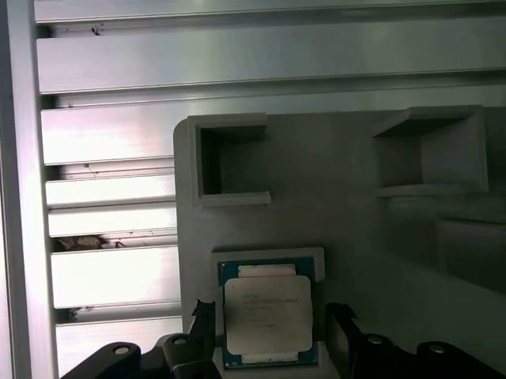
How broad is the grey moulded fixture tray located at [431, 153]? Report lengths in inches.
2 inches
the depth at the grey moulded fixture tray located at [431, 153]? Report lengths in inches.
6 inches
